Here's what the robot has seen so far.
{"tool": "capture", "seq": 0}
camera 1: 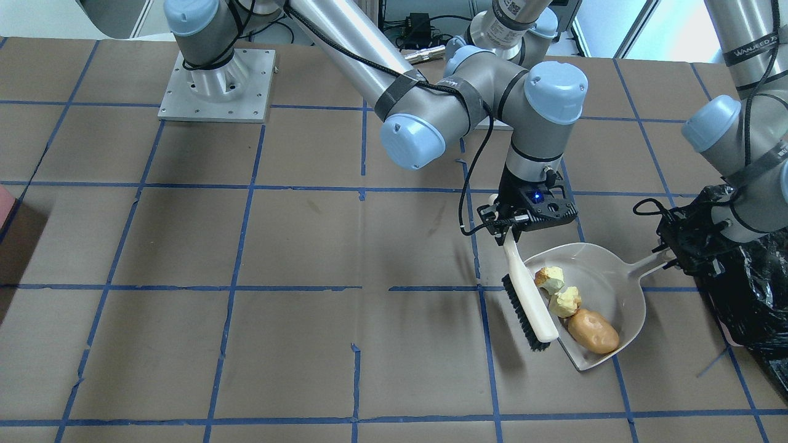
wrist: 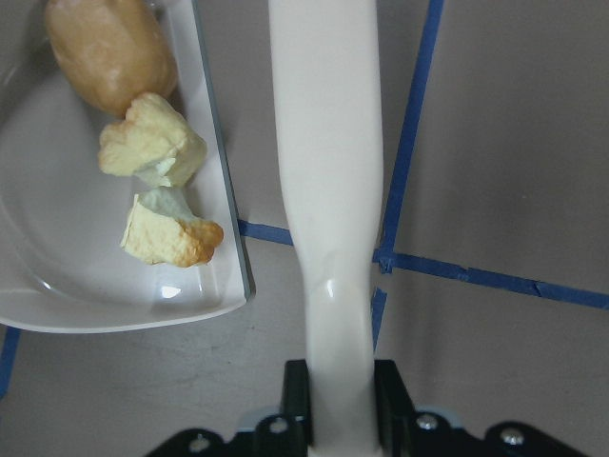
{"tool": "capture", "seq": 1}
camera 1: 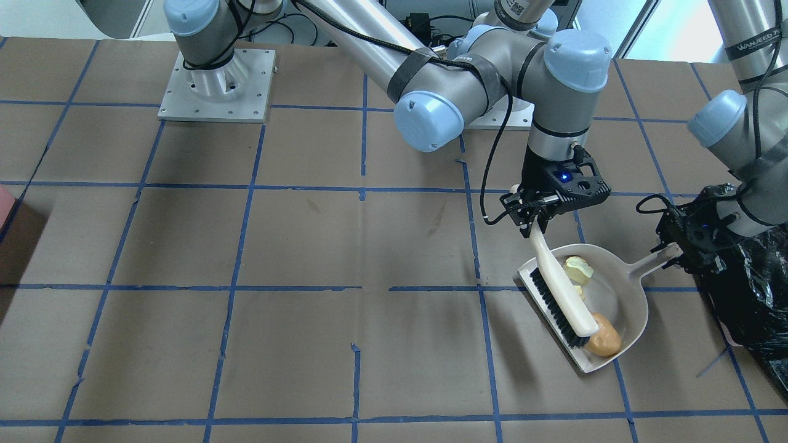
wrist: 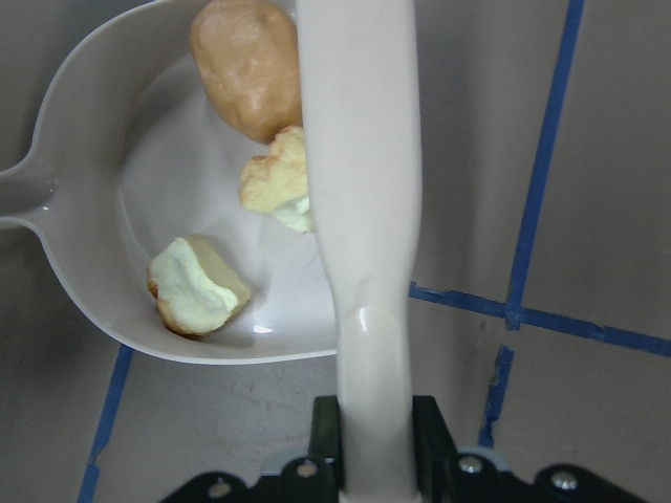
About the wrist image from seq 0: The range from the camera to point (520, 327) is 27.2 cm.
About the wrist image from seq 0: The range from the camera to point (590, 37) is 27.6 cm.
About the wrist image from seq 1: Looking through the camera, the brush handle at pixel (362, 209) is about 16.3 cm away.
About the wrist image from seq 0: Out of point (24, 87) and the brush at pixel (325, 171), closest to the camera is the brush at pixel (325, 171).
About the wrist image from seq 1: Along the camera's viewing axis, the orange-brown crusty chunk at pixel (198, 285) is 29.9 cm out.
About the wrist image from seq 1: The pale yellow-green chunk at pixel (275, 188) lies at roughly 29.4 cm from the camera.
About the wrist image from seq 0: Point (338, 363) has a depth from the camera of 14.7 cm.
